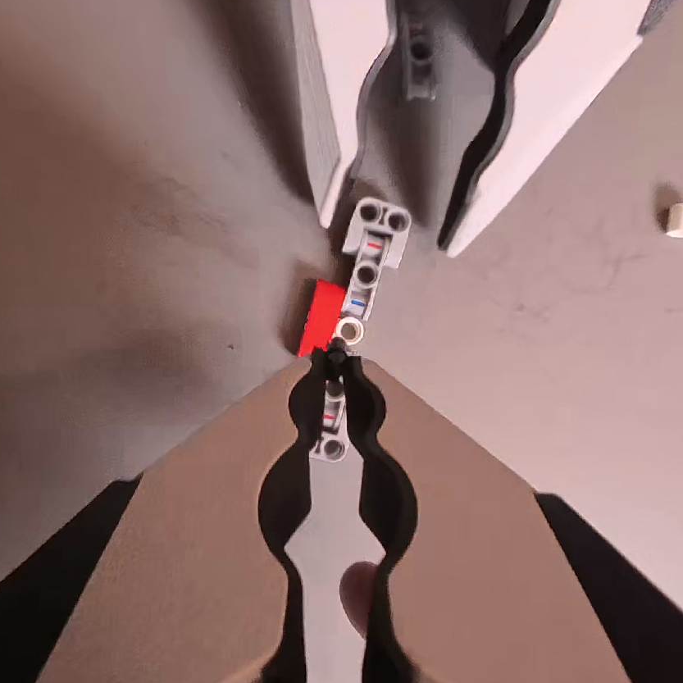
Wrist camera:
1. What's the distance between the beam at x=365, y=283 and point x=623, y=192 in centimetres?
8.3
2. What's the distance between point x=115, y=36 and point x=348, y=649 in centimetres?
18.1
3. What's the distance between point x=494, y=391 and point x=521, y=511 in centimetres?
10.6
4. Can you see whether point x=115, y=36 or point x=521, y=511 is farther from the camera?
point x=115, y=36
5. What's the distance from my viewpoint to the beam at x=365, y=283 in centimetres?
18.7
6. How far away from the viewer does point x=494, y=391 sit in centimetres?
19.3
7. please estimate depth for point x=623, y=192
(in centimetres)
20.2
